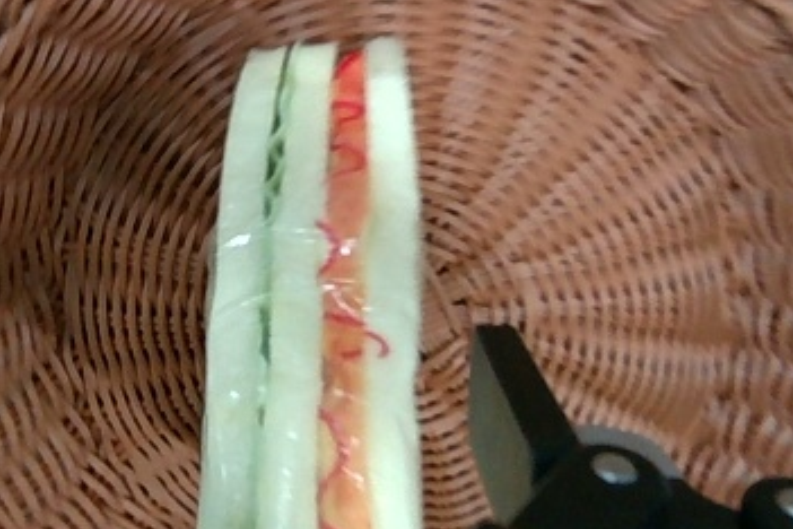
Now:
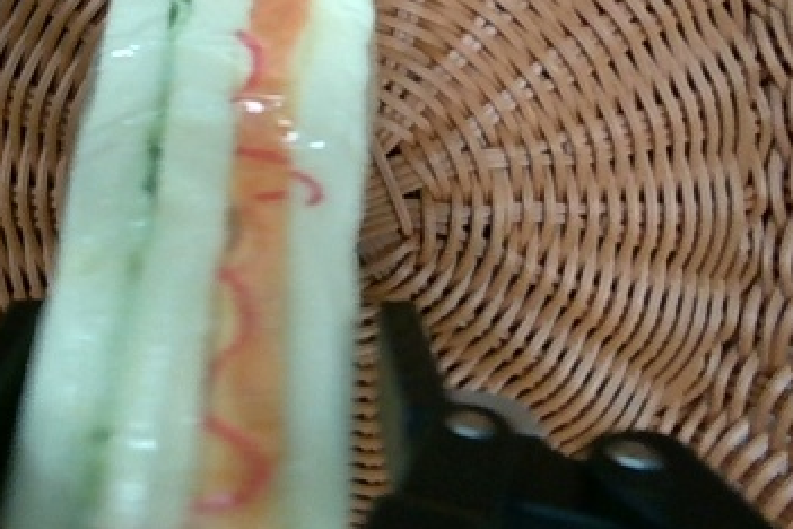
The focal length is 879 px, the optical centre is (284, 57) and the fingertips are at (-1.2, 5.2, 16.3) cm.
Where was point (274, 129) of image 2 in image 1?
[351, 303]
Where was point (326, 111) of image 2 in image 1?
[388, 286]
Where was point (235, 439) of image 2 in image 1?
out of view
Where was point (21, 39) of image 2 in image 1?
[137, 202]
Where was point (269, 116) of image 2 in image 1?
[347, 294]
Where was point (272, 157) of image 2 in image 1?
[350, 321]
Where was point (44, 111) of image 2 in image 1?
[159, 257]
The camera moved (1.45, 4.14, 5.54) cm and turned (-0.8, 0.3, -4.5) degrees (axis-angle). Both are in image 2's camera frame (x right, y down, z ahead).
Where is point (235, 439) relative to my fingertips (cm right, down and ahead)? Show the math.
Same point in image 1: out of view, so can't triangulate
Depth ≈ 13.1 cm
Right of the camera = (x - centre x) × depth / focal length = (235 - 284) × 13.1 / 879 = -0.7 cm
Down from the camera = (y - centre y) × depth / focal length = (439 - 57) × 13.1 / 879 = 5.7 cm
Offset = (right, down, depth) - fingertips = (-0.7, 5.7, 13.1) - (-1.2, 5.2, 16.3) = (0.5, 0.5, -3.2) cm
Would closing now pinch that exact spot? maybe
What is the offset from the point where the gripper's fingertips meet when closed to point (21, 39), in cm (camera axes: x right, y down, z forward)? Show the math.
Same point in image 1: (137, 202)
Lens distortion: small
Without the rotation = (137, 202) rotated by (0.8, -0.3, 4.5) degrees = (122, 177)
Shift in y = 177 - 39 = 138 px
Pixels from centre = 177 - 57 = 120 px
Depth = (focal length × move down - pixels from centre × move ahead) / shift = (879 × 4.14 - 120 × 5.54) / 138 = (3639.06 - 664.8) / 138 = 2974.26 / 138 = 21.6 cm
Right of the camera = (x - centre x) × depth / focal length = (21 - 284) × 21.6 / 879 = -6.5 cm
Down from the camera = (y - centre y) × depth / focal length = (39 - 57) × 21.6 / 879 = -0.4 cm
Offset = (right, down, depth) - fingertips = (-6.5, -0.4, 21.6) - (-1.2, 5.2, 16.3) = (-5.3, -5.6, 5.3) cm
Would closing now pinch that exact spot? no
